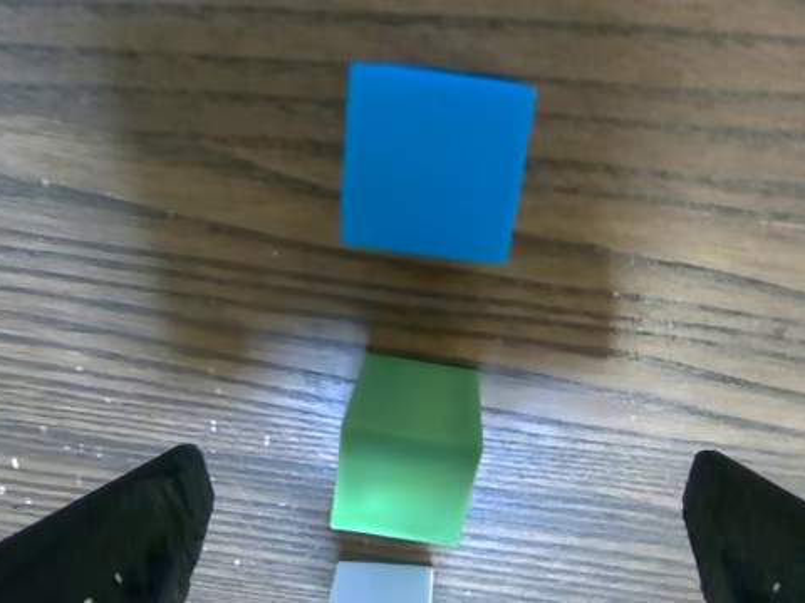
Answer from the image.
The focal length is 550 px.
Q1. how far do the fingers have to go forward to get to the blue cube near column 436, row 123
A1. Around 8 millimeters

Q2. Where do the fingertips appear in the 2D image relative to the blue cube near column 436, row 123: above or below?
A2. Below

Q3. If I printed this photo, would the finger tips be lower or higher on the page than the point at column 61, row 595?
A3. Higher

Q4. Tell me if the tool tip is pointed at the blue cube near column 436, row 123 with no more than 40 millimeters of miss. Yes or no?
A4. No

